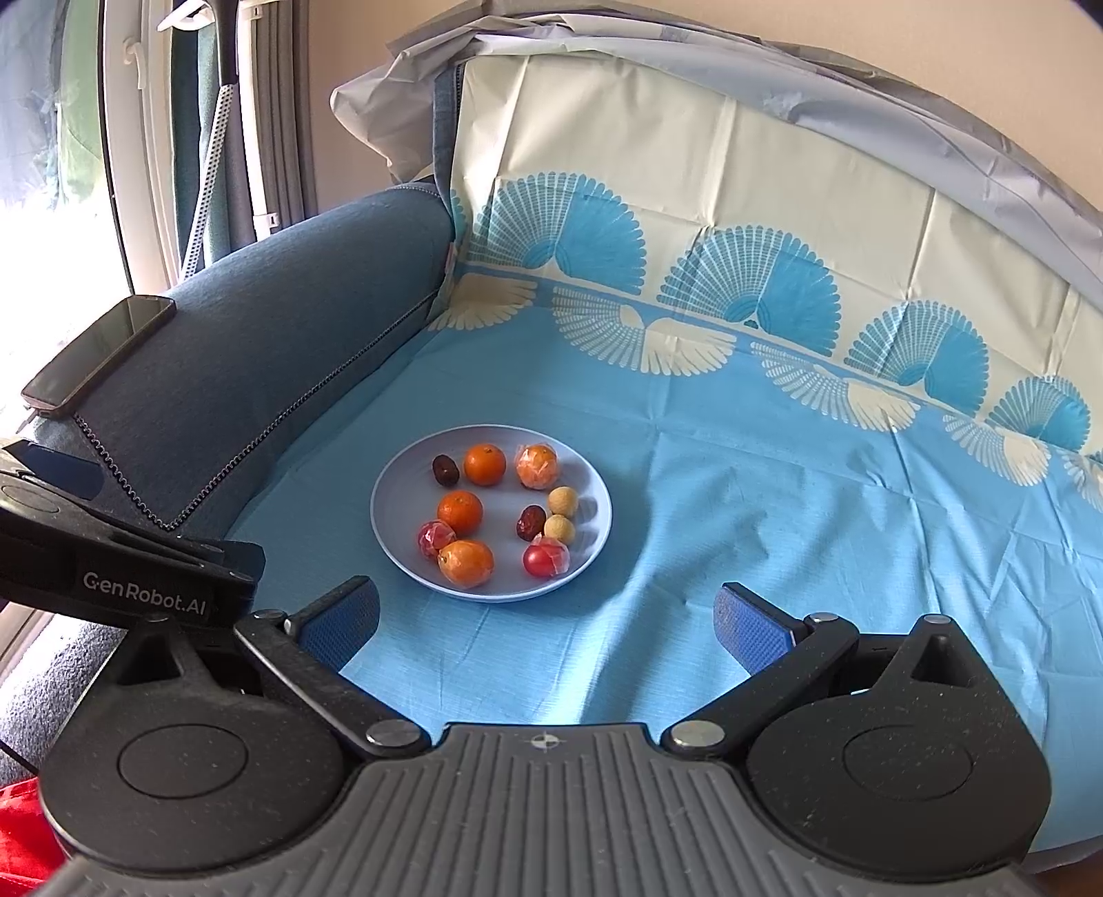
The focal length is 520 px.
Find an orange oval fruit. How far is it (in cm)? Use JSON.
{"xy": [484, 462], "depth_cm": 43.4}
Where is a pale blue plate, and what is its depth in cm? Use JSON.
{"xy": [407, 493], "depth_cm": 41.3}
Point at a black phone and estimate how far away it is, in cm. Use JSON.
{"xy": [124, 325], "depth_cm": 31.2}
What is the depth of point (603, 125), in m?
0.585
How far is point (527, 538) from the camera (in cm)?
39.5
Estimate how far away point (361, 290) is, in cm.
52.7
